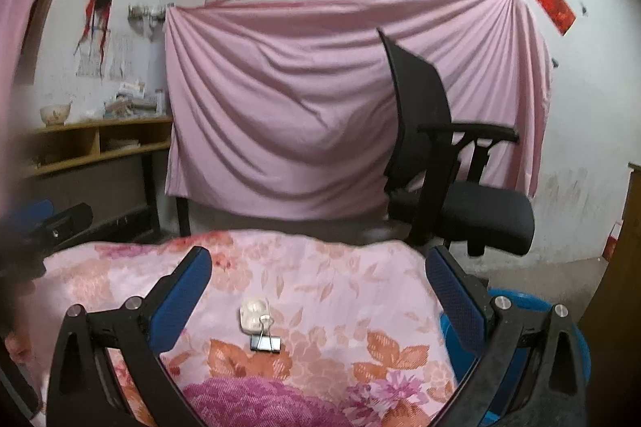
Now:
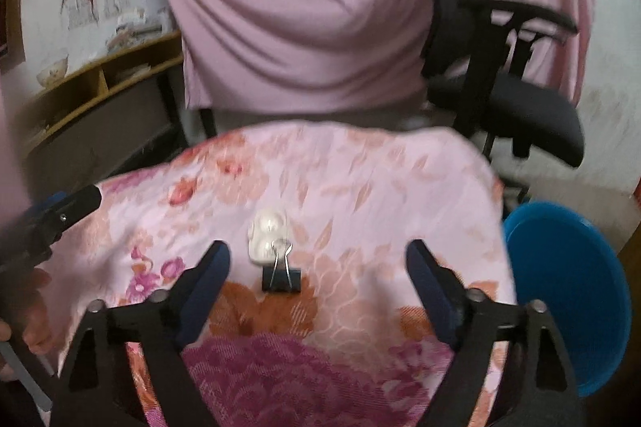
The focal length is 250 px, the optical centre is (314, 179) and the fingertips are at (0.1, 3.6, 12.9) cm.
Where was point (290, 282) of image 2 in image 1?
[272, 345]
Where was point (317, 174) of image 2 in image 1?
[291, 274]
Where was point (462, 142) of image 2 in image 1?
[408, 251]
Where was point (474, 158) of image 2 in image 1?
[416, 263]
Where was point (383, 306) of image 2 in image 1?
[340, 363]
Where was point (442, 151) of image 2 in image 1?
[389, 259]
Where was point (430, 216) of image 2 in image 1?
[376, 305]
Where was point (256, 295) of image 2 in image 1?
[246, 353]
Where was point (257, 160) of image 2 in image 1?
[243, 259]
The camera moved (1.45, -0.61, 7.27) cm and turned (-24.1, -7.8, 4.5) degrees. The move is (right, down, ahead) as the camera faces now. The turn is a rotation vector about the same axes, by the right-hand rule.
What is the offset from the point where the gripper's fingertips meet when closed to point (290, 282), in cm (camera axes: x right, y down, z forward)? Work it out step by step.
In image 1: (272, 345)
Lens distortion: too large to triangulate
Depth by eye: about 14.3 cm
Right of the camera: about -1.5 cm
Down from the camera: about 6.3 cm
Offset = (right, down, depth) - fingertips = (-1.5, 6.3, 14.3) - (0.1, 3.6, 12.9) = (-1.6, 2.7, 1.4) cm
Between the fingers? no
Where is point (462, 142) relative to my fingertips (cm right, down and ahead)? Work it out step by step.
In image 1: (408, 251)
Lens distortion: too large to triangulate
Depth by eye: about 24.3 cm
Right of the camera: about 16.7 cm
Down from the camera: about -4.1 cm
Offset = (right, down, depth) - fingertips = (16.7, -4.1, 24.3) - (0.1, 3.6, 12.9) = (16.6, -7.7, 11.4) cm
Between the fingers? no
